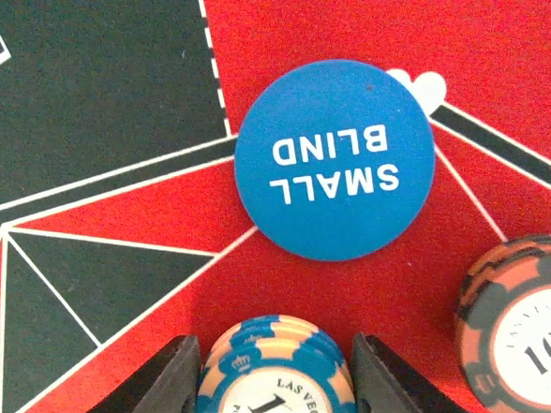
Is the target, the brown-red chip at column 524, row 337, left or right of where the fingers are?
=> Right
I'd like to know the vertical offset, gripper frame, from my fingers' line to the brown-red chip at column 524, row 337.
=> 15mm up
